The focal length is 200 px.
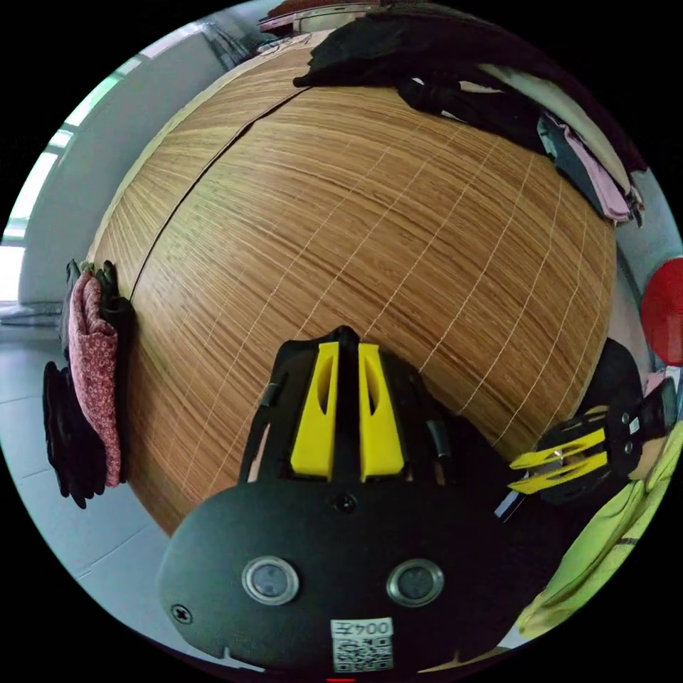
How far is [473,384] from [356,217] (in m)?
0.245

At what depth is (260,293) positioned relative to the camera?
241 millimetres

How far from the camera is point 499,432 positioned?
0.643ft

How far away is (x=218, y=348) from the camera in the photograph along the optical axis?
0.840ft

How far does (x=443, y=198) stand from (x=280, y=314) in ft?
0.854

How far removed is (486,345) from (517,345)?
0.047 metres

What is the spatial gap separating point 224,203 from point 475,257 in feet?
1.260

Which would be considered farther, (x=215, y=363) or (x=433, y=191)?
(x=215, y=363)

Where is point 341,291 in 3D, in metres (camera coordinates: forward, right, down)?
(0.225, -0.002, -0.064)

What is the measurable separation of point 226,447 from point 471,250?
1.456 feet

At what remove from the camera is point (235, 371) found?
253 mm

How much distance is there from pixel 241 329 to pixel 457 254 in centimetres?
28.8

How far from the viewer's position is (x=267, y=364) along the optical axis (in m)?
0.244

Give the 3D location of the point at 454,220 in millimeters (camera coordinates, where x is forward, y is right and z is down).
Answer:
(197, 138, -158)

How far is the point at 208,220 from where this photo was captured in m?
0.253

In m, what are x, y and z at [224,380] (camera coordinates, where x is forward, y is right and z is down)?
(0.257, -0.171, 0.049)

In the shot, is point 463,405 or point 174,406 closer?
point 463,405

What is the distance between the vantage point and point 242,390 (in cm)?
25.2

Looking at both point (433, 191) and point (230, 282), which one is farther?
point (230, 282)

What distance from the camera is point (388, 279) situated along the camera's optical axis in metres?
0.215

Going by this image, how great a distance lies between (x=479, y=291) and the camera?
0.197 metres
